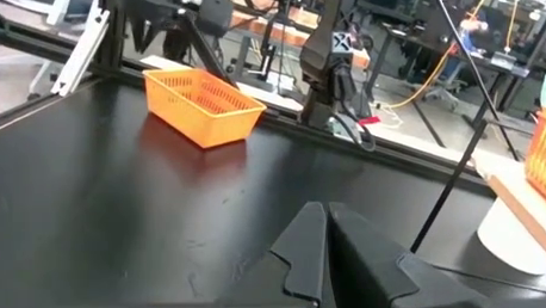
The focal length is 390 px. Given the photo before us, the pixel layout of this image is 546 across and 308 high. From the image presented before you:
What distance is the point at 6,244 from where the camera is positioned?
0.30 meters

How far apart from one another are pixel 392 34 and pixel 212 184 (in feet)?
10.95

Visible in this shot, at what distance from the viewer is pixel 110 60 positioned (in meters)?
0.61

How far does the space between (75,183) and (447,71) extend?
142.82 inches

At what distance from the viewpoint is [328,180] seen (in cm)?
52.4

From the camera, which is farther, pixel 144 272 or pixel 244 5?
pixel 244 5

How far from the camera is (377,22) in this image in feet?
11.48

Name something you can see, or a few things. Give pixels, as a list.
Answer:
- lone orange basket [202,104]

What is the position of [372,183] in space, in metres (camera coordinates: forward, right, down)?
(0.550, 0.142, 0.041)

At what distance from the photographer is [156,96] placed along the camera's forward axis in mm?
532

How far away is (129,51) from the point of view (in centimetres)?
66.1

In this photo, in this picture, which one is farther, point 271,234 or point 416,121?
point 416,121

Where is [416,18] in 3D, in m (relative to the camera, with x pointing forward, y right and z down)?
(3.365, 1.261, -1.187)

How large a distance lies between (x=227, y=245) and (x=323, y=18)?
0.38m

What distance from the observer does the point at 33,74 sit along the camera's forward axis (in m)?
2.23

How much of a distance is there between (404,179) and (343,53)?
0.21 metres

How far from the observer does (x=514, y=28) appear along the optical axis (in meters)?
3.47

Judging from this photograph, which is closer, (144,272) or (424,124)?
(144,272)
